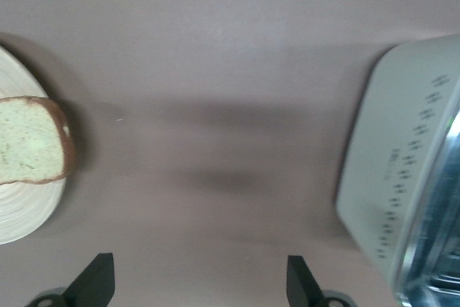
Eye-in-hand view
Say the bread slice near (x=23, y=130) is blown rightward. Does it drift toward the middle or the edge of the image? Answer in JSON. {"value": "the middle"}
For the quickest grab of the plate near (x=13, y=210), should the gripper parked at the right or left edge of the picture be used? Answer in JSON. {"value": "left"}
